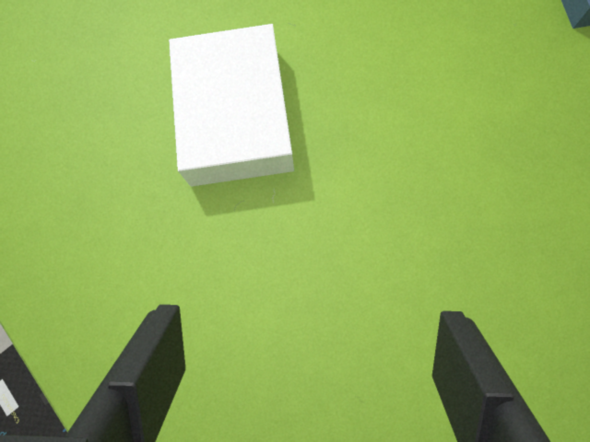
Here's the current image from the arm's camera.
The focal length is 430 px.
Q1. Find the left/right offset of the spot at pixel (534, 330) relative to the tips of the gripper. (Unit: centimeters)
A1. For the spot at pixel (534, 330): 13.1 cm right.

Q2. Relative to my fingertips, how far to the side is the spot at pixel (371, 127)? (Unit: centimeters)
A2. 4.1 cm right, more or less.

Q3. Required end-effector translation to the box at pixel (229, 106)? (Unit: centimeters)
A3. Roughly 5.1 cm left, 5.7 cm up and 16.1 cm forward.

